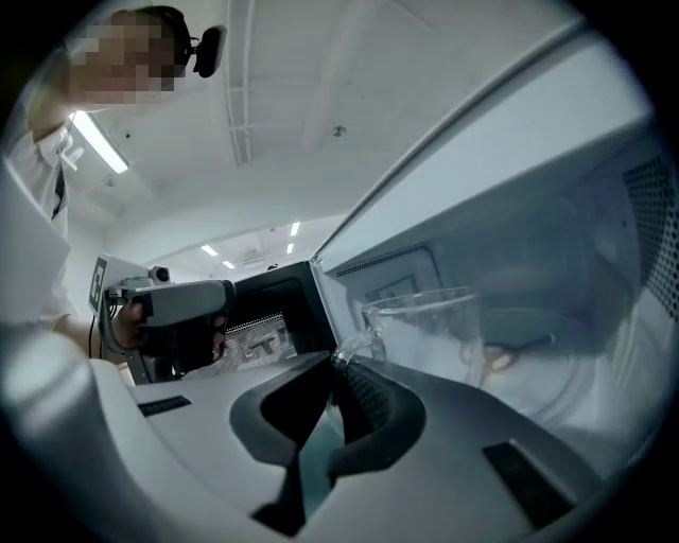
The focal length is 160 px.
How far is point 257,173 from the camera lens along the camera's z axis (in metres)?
2.300

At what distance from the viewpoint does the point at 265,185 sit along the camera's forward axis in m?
2.381

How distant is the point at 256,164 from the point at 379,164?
2.515 meters

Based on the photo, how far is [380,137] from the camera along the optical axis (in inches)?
105.39

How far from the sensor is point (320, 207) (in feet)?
9.108

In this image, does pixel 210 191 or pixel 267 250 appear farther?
pixel 267 250

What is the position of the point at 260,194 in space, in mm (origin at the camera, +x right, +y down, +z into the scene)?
(-1309, -1282, 2365)

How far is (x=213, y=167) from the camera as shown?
1966mm

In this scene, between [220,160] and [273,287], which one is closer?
[273,287]

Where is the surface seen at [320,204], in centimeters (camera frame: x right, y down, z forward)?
(-33.1, -122.3, 276.7)

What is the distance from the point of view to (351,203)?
2991 mm

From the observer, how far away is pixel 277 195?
2.473 m

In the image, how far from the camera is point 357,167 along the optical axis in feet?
9.628

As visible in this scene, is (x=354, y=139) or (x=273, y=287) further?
(x=354, y=139)

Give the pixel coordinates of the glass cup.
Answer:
(431, 329)

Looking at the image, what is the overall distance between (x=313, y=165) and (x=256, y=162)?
101.9 centimetres

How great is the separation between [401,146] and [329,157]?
1783 mm

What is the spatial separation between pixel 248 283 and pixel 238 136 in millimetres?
2805
